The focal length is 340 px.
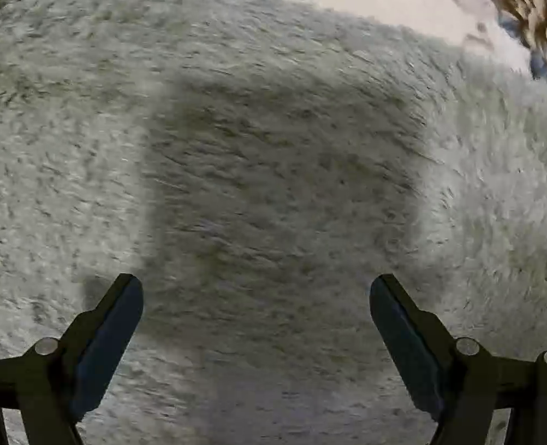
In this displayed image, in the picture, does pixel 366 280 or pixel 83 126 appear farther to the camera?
pixel 366 280

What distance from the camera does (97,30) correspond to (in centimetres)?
13.9

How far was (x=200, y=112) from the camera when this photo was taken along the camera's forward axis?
0.152 m

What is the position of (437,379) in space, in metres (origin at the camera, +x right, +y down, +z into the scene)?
(0.039, 0.039, 0.067)

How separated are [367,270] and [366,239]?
0.017 m

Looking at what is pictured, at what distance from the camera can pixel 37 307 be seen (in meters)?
0.140

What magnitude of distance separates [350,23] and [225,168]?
0.357ft

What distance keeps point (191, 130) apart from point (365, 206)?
95mm

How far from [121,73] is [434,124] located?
171 mm

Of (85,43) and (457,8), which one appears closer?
(85,43)

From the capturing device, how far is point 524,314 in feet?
0.653

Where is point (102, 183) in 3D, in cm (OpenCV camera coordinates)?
(-8.2, -1.7, 14.4)

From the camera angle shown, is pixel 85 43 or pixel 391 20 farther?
pixel 391 20

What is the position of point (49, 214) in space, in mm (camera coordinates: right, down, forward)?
(-111, -1, 139)

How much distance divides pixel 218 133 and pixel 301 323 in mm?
104

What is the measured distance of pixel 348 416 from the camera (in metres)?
0.176

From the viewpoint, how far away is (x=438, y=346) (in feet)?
0.249

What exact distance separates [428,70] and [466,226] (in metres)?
0.094

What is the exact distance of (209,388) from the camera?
6.35 inches

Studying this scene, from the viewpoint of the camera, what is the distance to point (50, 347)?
0.066m

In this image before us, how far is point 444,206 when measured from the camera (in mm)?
171
